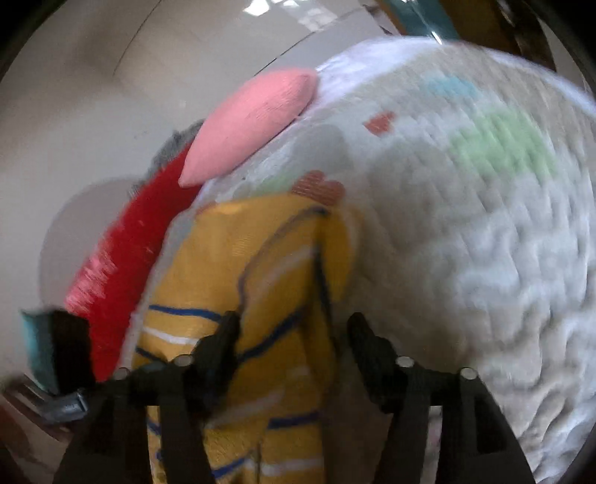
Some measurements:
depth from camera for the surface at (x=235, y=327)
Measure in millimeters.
98
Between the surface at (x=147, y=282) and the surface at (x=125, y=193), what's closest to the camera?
surface at (x=147, y=282)
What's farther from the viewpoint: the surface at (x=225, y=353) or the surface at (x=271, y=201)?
surface at (x=271, y=201)
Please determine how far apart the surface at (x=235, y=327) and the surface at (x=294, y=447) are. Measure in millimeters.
59
